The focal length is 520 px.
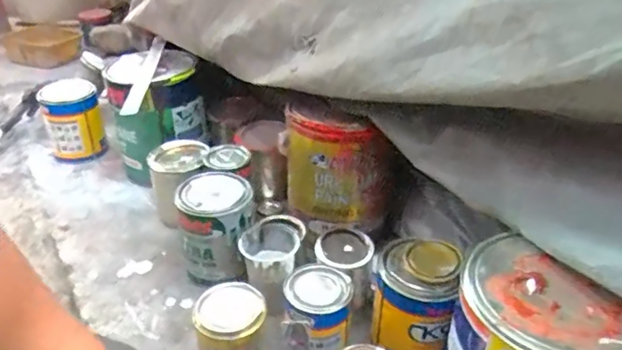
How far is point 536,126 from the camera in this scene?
0.541m

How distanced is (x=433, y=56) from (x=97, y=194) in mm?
685

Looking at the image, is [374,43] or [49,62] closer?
[374,43]

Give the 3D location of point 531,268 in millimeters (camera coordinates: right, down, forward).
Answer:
(200, 84, 469)

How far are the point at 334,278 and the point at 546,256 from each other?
0.217m

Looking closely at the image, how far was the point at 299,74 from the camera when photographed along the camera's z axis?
688mm

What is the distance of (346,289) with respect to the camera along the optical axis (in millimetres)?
555

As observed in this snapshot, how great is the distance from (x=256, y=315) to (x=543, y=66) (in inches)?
13.50

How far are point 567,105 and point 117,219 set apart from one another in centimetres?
71.9

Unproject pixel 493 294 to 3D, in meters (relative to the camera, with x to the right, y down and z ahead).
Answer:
(0.157, 0.103, 0.445)

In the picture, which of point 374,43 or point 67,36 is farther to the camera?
point 67,36

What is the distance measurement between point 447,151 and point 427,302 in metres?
0.186

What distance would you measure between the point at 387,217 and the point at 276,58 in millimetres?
280

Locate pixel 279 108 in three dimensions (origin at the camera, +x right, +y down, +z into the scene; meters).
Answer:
(-0.062, -0.131, 1.025)

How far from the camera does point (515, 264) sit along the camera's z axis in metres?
0.471

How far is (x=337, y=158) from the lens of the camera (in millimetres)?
702

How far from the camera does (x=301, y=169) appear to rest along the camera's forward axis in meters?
0.752

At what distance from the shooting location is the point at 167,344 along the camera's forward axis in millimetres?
644

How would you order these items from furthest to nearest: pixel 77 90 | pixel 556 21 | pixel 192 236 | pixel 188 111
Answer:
pixel 77 90 > pixel 188 111 > pixel 192 236 > pixel 556 21

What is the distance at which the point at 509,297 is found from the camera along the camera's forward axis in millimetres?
440

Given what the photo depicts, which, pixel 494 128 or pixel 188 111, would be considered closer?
pixel 494 128

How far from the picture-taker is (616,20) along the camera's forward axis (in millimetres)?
366

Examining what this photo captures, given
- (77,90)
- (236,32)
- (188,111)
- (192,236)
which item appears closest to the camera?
(192,236)
